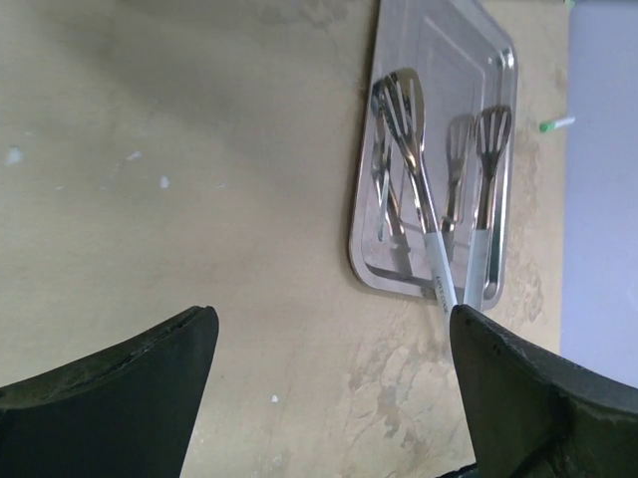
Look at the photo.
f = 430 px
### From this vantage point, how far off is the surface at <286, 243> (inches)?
12.5 inches

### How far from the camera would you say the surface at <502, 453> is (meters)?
0.095 meters

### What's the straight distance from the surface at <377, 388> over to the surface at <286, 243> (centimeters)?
15.8 centimeters

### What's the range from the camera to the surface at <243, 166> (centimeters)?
29.6 centimeters

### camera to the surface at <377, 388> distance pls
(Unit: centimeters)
37.1 centimeters

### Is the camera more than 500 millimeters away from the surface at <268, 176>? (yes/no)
No

